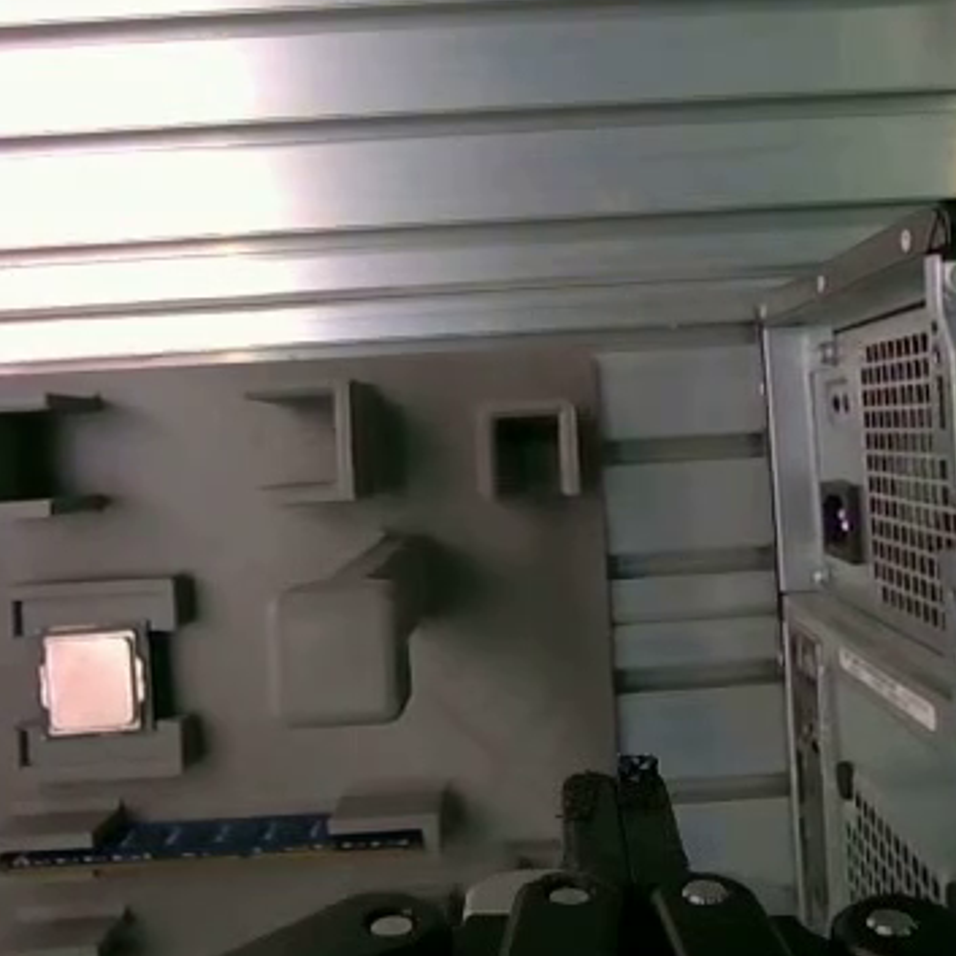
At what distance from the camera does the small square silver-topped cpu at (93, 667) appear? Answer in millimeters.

roughly 352 millimeters

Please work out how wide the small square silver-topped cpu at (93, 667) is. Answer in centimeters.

roughly 3.4 centimeters

